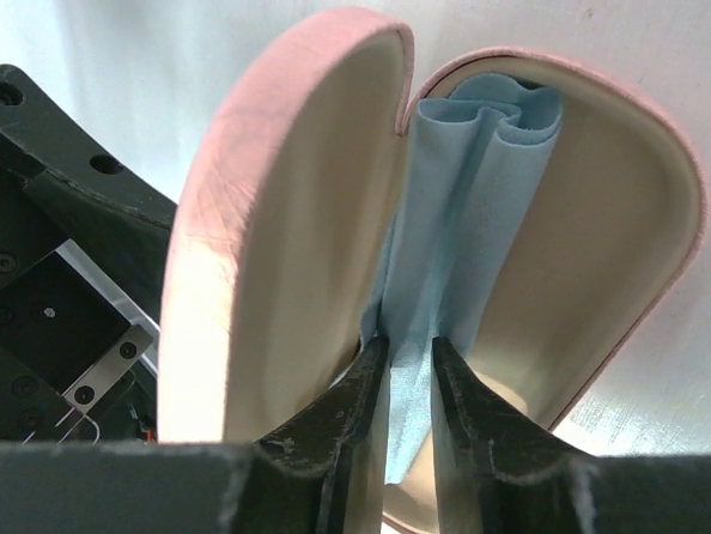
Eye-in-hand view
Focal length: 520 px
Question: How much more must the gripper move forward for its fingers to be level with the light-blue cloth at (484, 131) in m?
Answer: 0.012 m

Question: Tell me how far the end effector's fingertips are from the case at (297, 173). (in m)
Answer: 0.069 m

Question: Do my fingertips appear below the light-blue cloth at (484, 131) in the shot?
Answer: yes

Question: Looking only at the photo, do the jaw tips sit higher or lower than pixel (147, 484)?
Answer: higher

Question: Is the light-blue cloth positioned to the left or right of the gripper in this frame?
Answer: right

